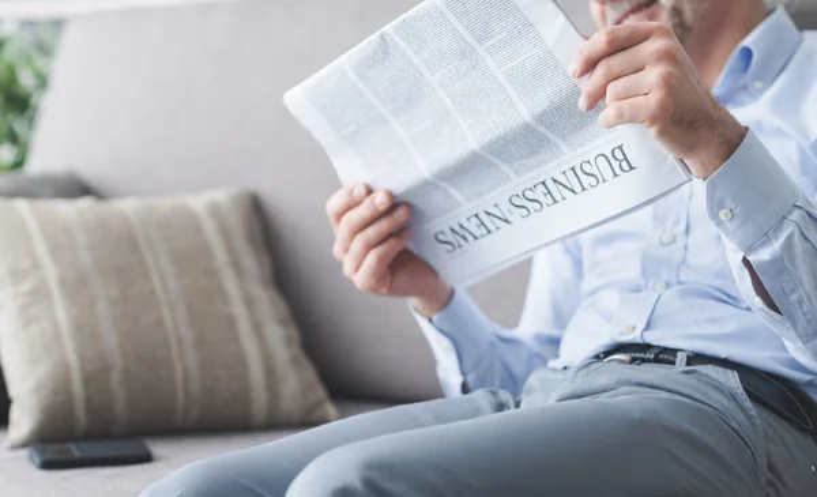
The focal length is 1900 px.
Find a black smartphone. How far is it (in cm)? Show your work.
Position in the image: (89, 454)
Edge pixels: (29, 456), (150, 452)
Span in pixels = √((150 - 29)² + (456 - 452)²) = 121 px
True span ≈ 13.5 cm
Depth = focal length × true span / span in pixels = 1900 × 13.5 / 121 = 212.0 cm
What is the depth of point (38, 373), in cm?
224.3
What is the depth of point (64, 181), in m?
2.627
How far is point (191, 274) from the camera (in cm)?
238.2
